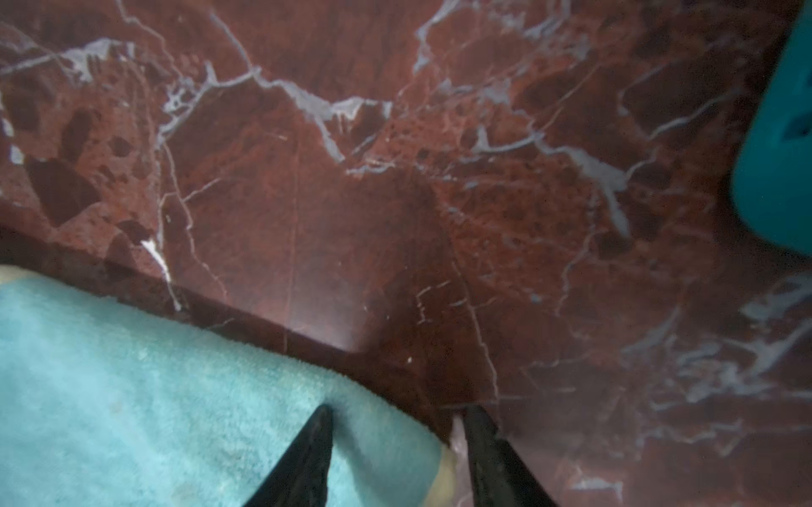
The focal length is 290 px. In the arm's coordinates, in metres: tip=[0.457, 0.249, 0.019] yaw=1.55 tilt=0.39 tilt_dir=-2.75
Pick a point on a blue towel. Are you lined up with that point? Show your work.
Blue towel: pixel (150, 412)
Going straight down, the gripper lands at: (392, 418)
Offset right in the picture: about -0.090 m
Offset up in the picture: about -0.006 m (measured in the arm's xy plane; from this camera angle, the point appears above the landing spot)
Picture right, in the arm's axes = (cos(yaw), sin(yaw)) = (cos(1.55), sin(1.55)) = (0.021, 1.000)
Picture up, in the arm's axes = (-sin(yaw), cos(yaw)) = (-1.000, 0.021)
Move = offset right * picture right + offset up * picture up = -0.090 * (0.021, 1.000) + (-0.006) * (-1.000, 0.021) = (0.004, -0.090) m
Target = tip + move = (0.457, 0.249) + (0.004, -0.090) = (0.461, 0.159) m
Length of the move = sqrt(0.004^2 + (-0.090)^2) = 0.090 m
Lined up (within 0.02 m)? 0.090 >= 0.02, so no
